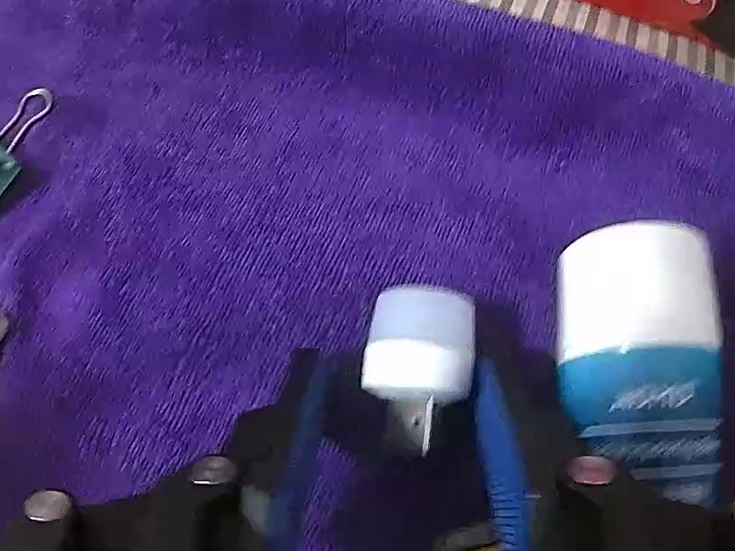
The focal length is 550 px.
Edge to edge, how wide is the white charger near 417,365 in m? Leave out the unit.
0.023
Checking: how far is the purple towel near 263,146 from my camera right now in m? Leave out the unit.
0.155
